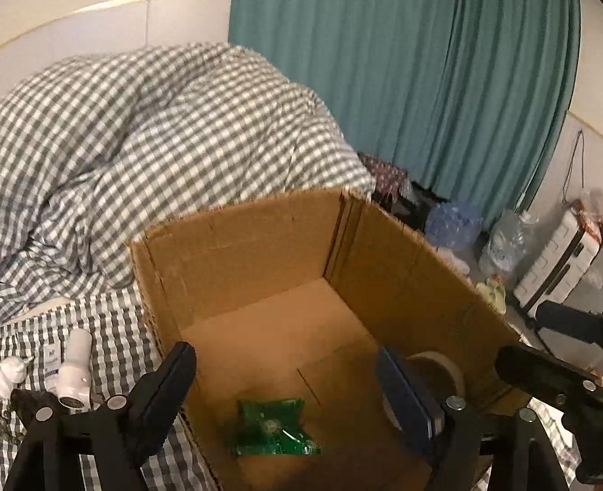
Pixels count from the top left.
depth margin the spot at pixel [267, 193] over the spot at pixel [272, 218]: 12.2 centimeters.
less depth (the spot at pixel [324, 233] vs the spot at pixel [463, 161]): The spot at pixel [324, 233].
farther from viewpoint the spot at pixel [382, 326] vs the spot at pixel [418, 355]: The spot at pixel [382, 326].
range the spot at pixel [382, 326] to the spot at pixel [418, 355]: 7.6 centimeters.
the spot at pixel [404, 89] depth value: 156.7 centimeters.
